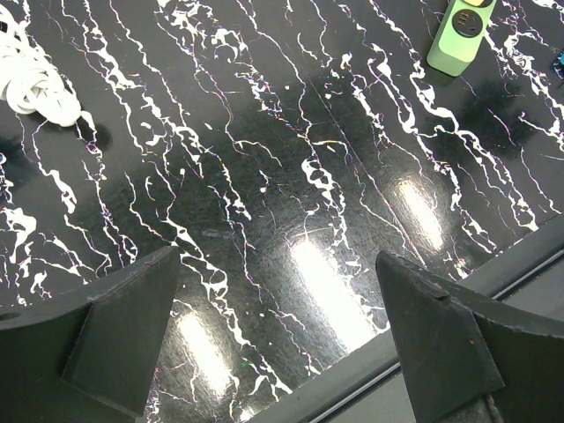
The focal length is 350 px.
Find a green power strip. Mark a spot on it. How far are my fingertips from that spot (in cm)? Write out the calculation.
Where the fingertips would meet: pixel (278, 259), depth ≈ 14.9 cm
Green power strip: pixel (461, 33), depth ≈ 39.4 cm
Forward = object depth - fingertip depth = 39.4 - 14.9 = 24.5 cm
Right of the fingertips ≈ 20.8 cm
Down from the fingertips ≈ -23.0 cm
Distance = sqrt(forward^2 + right^2 + down^2) = sqrt(24.5^2 + 20.8^2 + (-23.0)^2) = 39.5 cm
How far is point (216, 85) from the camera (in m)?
0.395
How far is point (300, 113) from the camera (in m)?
0.396
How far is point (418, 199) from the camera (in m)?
0.388
